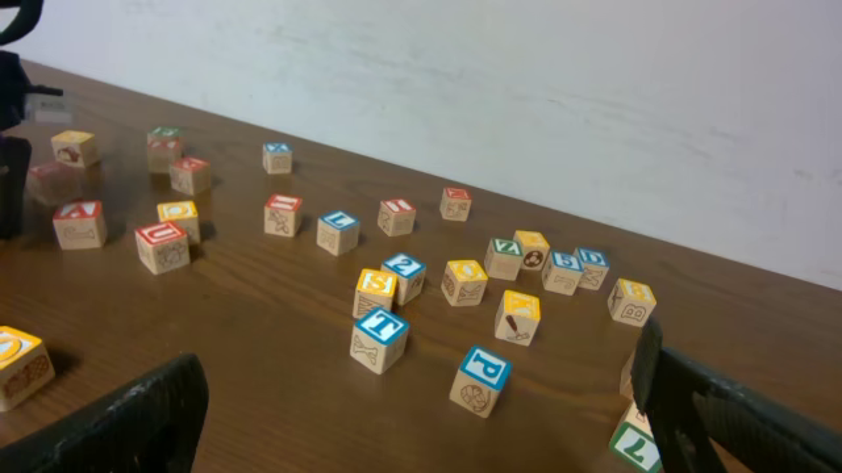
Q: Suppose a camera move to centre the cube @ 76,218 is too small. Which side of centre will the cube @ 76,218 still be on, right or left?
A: left
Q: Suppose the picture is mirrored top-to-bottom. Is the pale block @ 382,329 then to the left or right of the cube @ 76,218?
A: right
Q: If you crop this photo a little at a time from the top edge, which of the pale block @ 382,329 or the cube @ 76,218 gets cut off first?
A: the cube
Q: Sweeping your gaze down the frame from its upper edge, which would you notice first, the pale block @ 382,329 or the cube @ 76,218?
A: the cube
